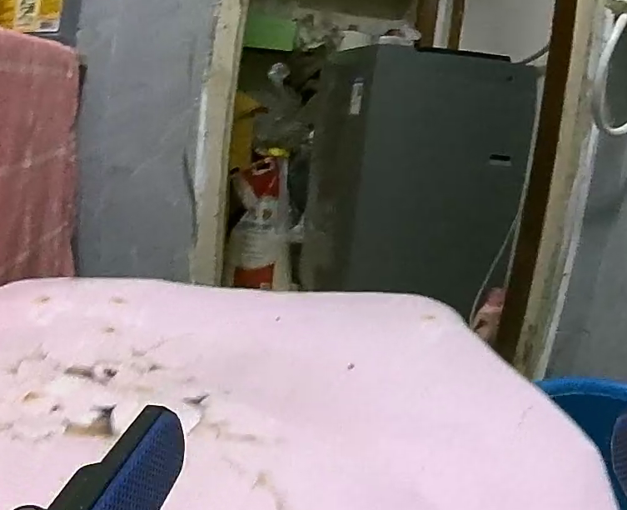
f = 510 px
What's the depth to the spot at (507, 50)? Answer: 150.7 cm
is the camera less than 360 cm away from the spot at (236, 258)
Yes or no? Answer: yes
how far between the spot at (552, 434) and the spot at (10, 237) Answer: 56.3 cm
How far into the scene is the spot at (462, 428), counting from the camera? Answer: 28.1 cm
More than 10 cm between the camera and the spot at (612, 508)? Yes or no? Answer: yes
